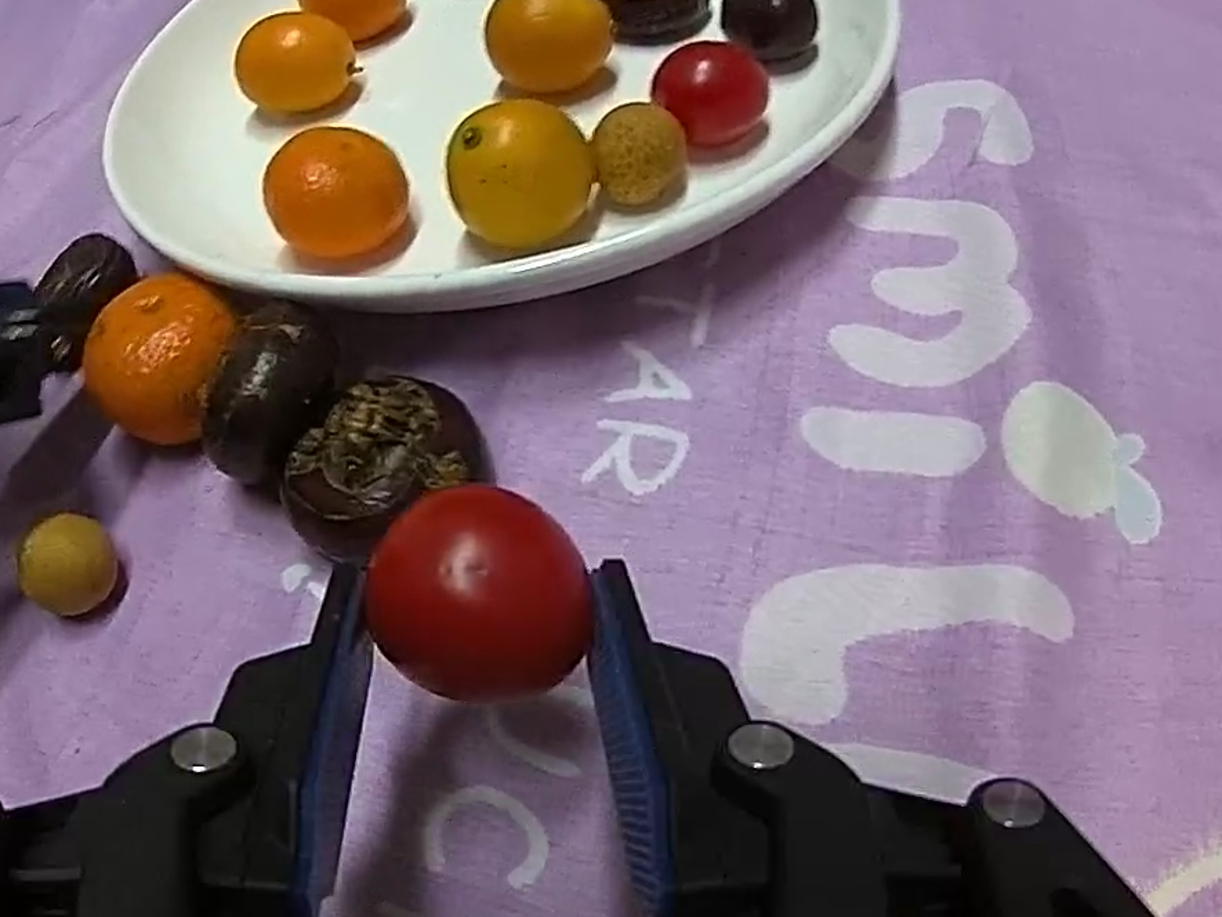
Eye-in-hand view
Comparing the red tomato at (477, 593) with the purple tablecloth at (1119, 134), the nearer to the camera is the red tomato.
The span of the red tomato at (477, 593) from edge to edge is 3 centimetres.
The 3D distance between the purple tablecloth at (1119, 134) and the red tomato at (477, 593) comes to 23 centimetres.
